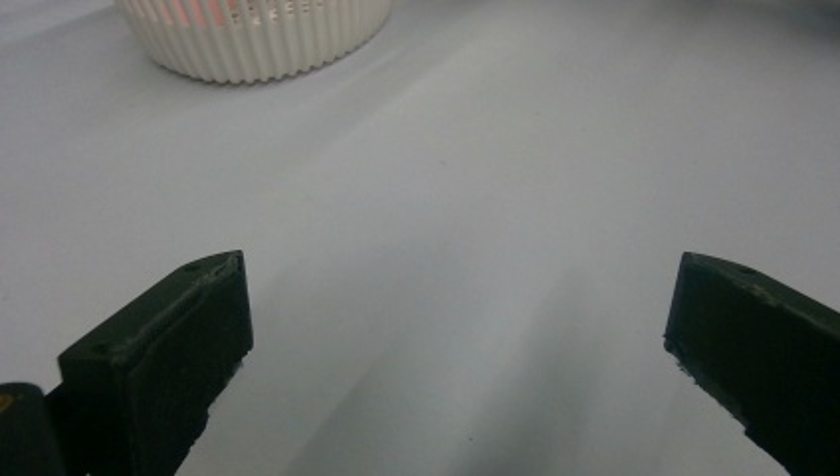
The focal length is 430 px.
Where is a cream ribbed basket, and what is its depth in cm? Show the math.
Pixel: (220, 40)
Endpoints: (139, 41), (365, 41)
Apparent span = 365 - 139 = 226 px
Actual span ≈ 11.3 cm
Depth = focal length · actual span / apparent span = 430 · 11.3 / 226 = 21.5 cm
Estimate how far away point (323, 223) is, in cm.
17.0
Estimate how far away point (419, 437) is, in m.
0.122
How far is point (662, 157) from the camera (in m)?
0.201
